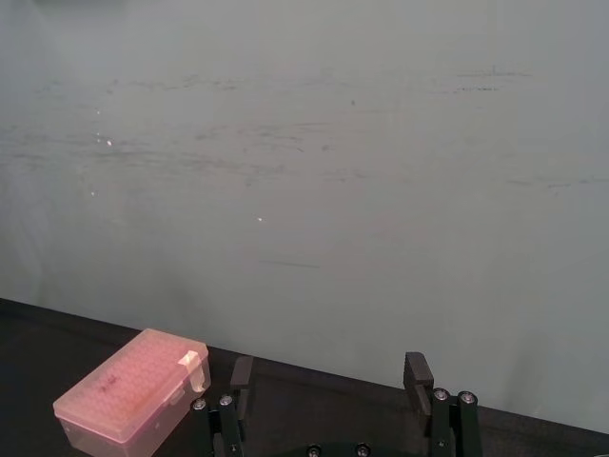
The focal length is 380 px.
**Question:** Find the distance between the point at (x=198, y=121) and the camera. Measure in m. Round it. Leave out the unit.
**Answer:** 0.67

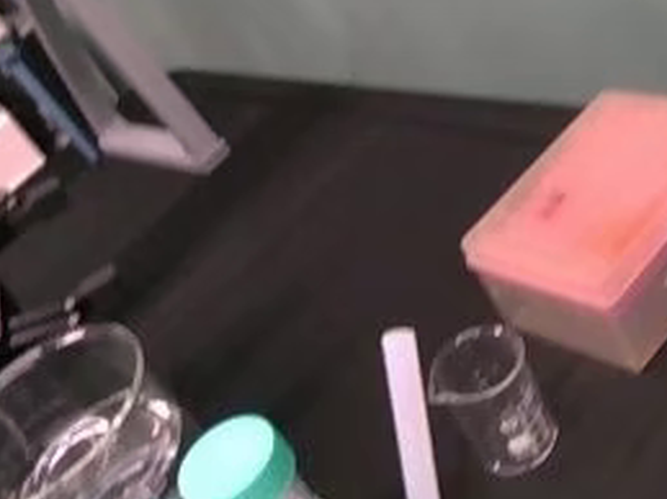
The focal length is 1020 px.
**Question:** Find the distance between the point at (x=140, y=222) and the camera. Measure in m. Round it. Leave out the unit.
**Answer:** 0.75

